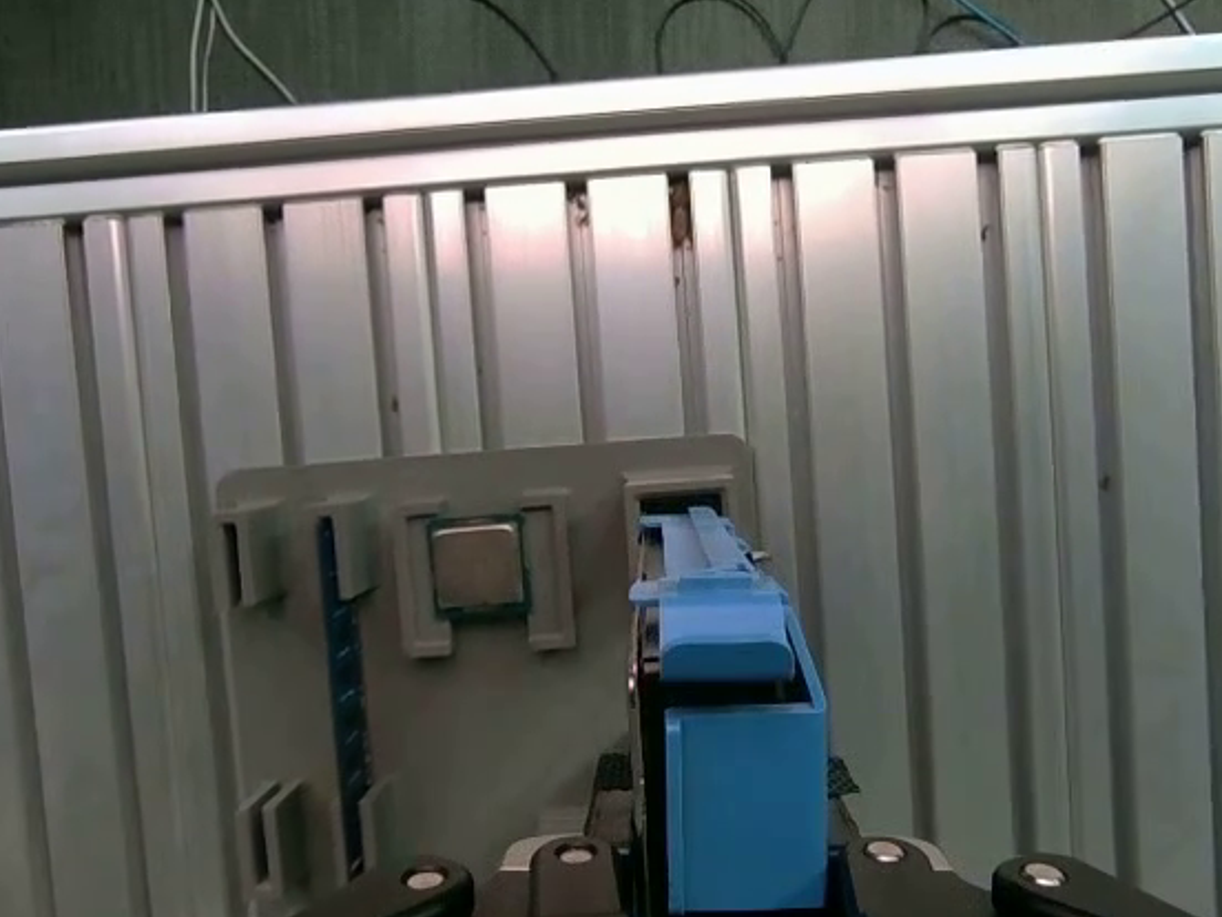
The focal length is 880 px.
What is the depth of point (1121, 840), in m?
0.349
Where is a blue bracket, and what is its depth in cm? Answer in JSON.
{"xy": [744, 767], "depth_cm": 11.3}
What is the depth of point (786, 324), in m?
0.345
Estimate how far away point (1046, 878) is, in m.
0.109
